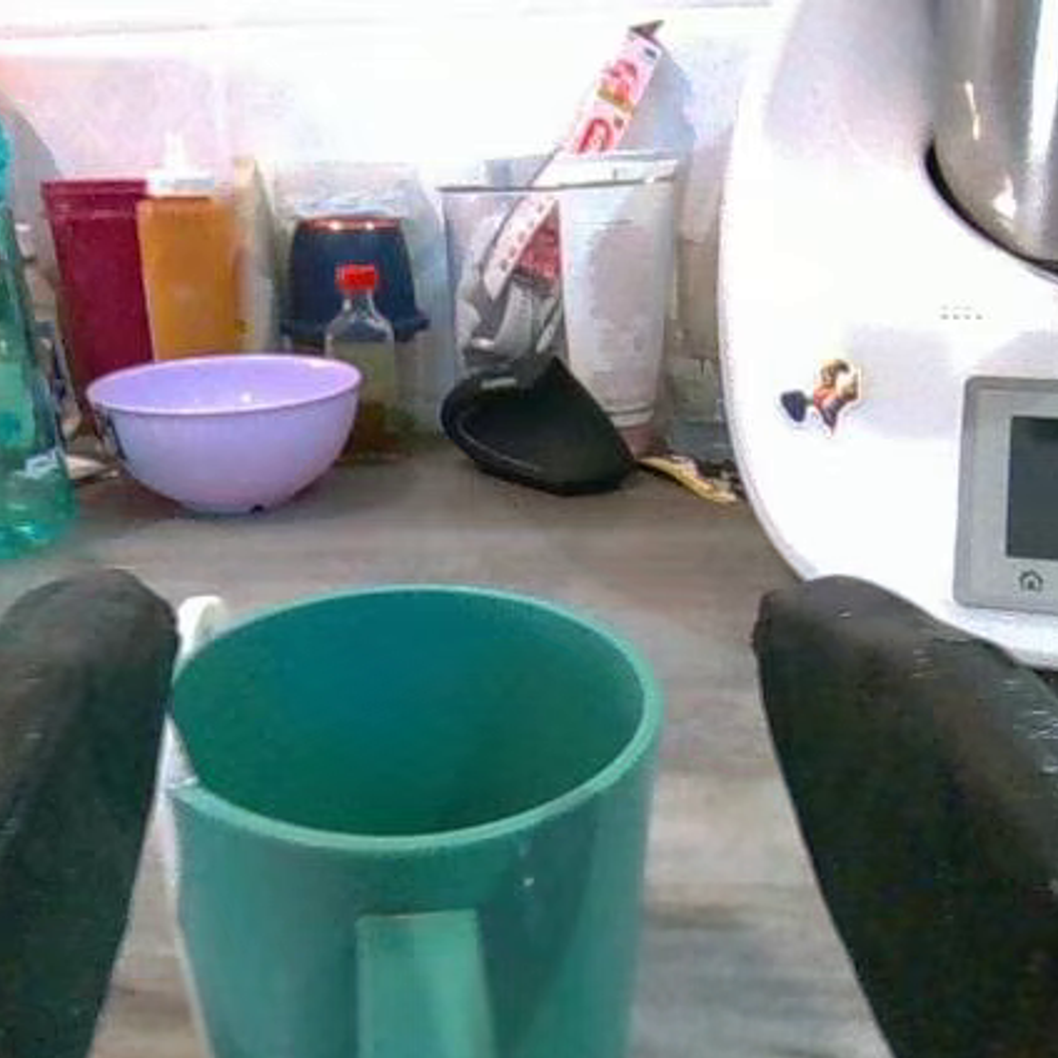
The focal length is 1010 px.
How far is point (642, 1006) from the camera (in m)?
0.210
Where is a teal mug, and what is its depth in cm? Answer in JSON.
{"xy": [412, 792], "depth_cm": 20.4}
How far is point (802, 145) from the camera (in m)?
0.397
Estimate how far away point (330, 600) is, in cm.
19.1
